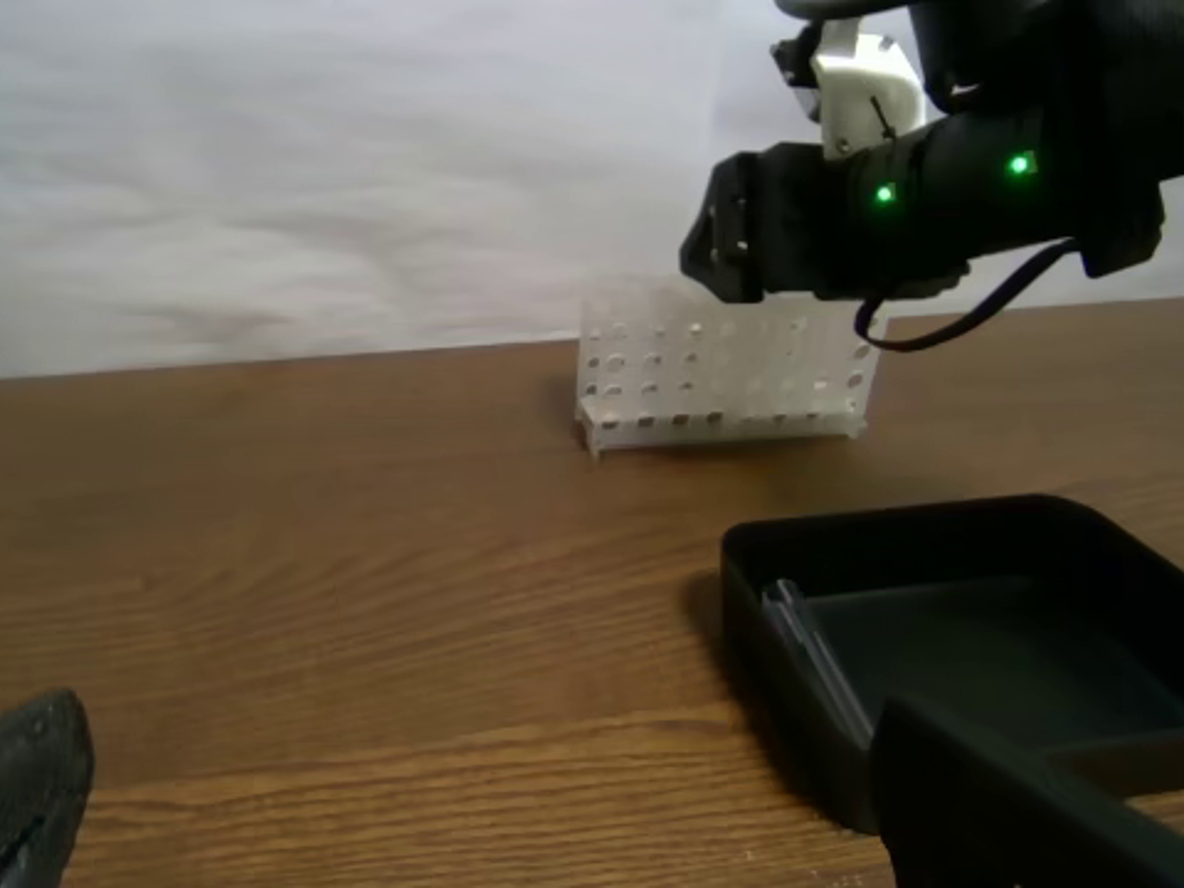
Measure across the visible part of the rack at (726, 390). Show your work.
Real span ≈ 18.7 cm
Opposite edges: (575, 371), (875, 347)
Span in the image = sqrt((875 - 575)^2 + (371 - 347)^2) = 301 px
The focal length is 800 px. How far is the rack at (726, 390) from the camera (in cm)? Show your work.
Distance = focal length * real span / span in the image = 800 * 18.7 / 301 = 49.7 cm
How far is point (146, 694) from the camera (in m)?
0.328
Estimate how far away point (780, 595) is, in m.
0.365
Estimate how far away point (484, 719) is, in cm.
31.7
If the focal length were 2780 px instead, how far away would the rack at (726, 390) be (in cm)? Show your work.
Distance = focal length * real span / span in the image = 2780 * 18.7 / 301 = 172.7 cm
